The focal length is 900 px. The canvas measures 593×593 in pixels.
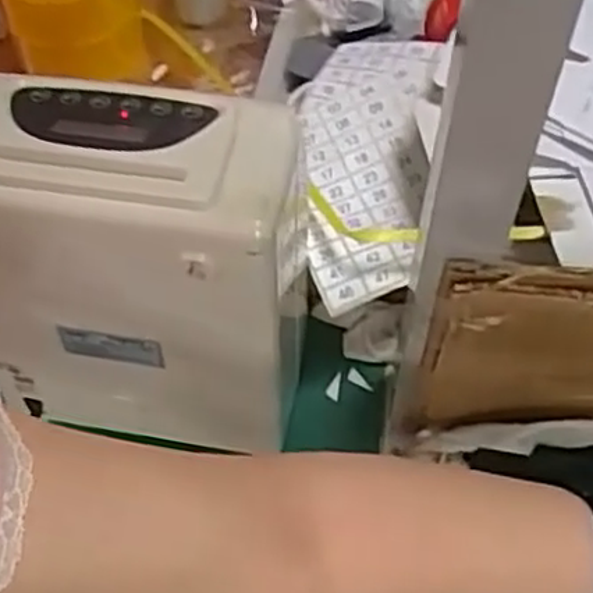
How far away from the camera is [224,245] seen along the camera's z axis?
399 millimetres

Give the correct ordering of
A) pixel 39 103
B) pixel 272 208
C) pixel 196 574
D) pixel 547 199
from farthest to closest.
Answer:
pixel 547 199
pixel 39 103
pixel 272 208
pixel 196 574

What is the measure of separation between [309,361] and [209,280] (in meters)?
0.214

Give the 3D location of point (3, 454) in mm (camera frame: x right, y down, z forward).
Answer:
(-82, 44, 248)

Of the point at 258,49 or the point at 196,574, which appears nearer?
the point at 196,574

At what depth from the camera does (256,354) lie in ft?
1.504

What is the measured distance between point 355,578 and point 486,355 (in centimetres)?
19.6

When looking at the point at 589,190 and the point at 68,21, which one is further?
the point at 68,21

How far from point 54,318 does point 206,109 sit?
14.2 cm

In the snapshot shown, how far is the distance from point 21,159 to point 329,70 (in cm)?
27.7

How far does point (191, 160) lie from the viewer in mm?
405

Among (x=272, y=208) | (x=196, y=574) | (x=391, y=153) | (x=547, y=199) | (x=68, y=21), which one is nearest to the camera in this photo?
(x=196, y=574)

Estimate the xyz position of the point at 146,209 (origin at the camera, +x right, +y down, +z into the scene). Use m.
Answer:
(-0.067, -0.039, 0.397)

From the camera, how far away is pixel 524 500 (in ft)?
1.288

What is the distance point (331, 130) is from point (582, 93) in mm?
159

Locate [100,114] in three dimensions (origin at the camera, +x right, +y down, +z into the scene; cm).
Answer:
(-9.6, -8.9, 43.2)

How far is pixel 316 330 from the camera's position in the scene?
644 millimetres

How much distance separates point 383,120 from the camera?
0.595m

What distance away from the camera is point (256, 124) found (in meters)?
0.433

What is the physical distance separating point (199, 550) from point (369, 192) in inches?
13.35

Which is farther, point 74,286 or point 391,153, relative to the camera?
point 391,153

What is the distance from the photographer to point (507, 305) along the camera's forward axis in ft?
1.508

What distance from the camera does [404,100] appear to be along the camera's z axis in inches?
23.44
